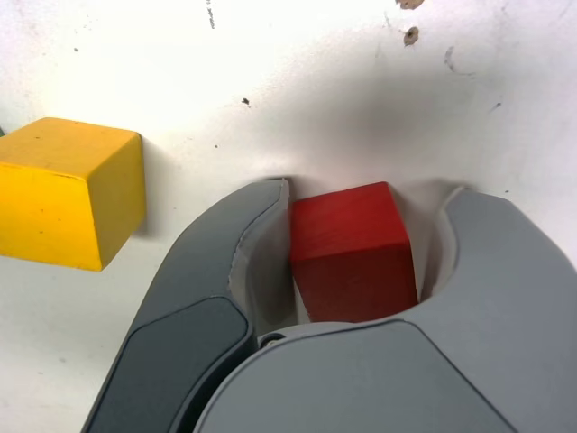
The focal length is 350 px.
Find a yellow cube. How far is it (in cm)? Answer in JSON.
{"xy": [67, 189], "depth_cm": 10.9}
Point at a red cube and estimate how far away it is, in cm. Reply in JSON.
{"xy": [352, 248], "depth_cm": 11.3}
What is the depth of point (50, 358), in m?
0.23
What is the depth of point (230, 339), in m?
0.07
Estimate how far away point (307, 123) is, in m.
0.13
